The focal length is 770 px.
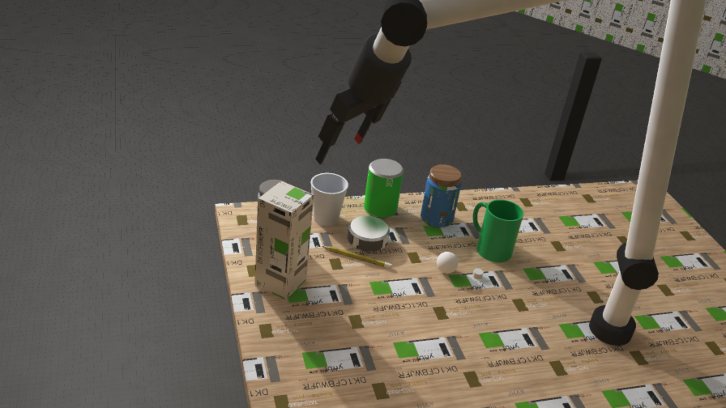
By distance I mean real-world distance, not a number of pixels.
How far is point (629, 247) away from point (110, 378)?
1377 millimetres

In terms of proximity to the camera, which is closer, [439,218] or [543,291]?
[543,291]

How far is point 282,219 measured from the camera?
1314 mm

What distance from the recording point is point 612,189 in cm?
185.8

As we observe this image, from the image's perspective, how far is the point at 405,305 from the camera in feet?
4.698

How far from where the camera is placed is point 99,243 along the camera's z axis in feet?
8.065

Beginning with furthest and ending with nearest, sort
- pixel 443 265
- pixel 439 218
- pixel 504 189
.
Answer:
1. pixel 504 189
2. pixel 439 218
3. pixel 443 265

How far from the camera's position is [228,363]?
210.2cm

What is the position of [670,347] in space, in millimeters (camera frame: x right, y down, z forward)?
(569, 266, 1418)

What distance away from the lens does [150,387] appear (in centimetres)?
200.7

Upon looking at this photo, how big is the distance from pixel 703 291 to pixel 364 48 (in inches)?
37.00

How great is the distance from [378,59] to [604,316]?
67.8cm

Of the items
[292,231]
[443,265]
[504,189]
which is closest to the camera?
[292,231]

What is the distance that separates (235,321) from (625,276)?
26.98 inches

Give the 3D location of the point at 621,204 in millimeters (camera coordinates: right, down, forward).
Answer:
(608, 1, 1805)

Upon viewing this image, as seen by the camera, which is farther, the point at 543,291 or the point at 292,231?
the point at 543,291

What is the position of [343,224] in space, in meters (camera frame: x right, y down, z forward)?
(-0.042, 0.044, 1.618)

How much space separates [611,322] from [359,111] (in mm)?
630

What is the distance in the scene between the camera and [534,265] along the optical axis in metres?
1.574

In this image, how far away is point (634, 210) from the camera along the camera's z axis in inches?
50.27

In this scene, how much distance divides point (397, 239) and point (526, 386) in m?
0.432

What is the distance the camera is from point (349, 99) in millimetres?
1120
